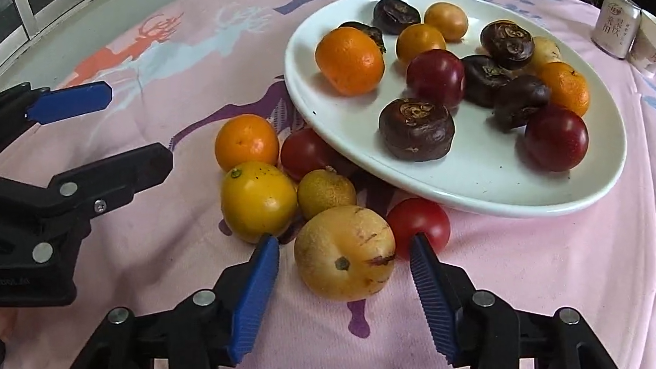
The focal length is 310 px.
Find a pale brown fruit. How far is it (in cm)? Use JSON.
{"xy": [344, 250], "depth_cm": 11.1}
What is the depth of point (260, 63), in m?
0.25
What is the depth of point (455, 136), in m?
0.18
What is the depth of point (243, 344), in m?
0.07
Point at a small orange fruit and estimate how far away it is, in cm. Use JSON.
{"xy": [350, 60], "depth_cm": 17.3}
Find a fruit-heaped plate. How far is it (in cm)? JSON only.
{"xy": [482, 176], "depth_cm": 15.9}
